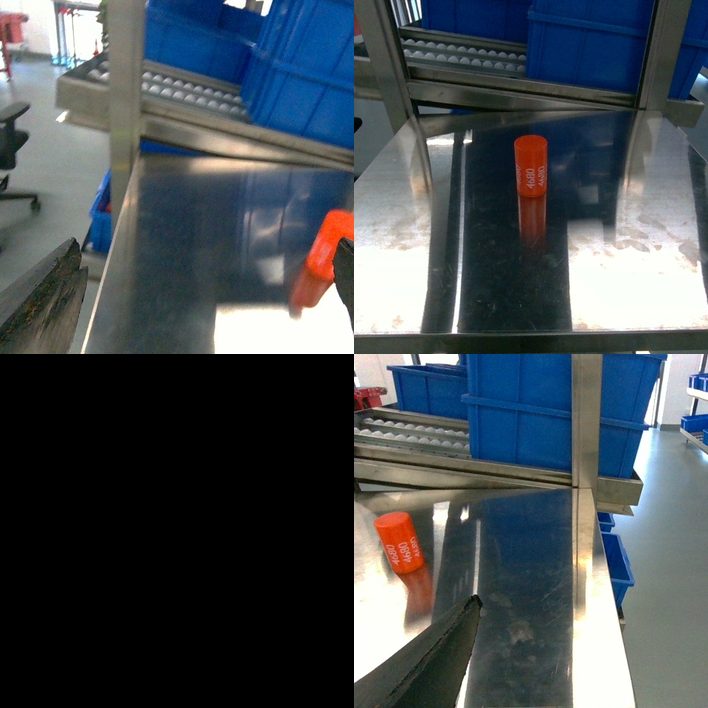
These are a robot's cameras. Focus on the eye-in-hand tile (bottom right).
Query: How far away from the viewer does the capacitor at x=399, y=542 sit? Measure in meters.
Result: roughly 0.425 m
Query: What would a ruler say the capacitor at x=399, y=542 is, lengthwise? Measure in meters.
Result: roughly 0.095 m
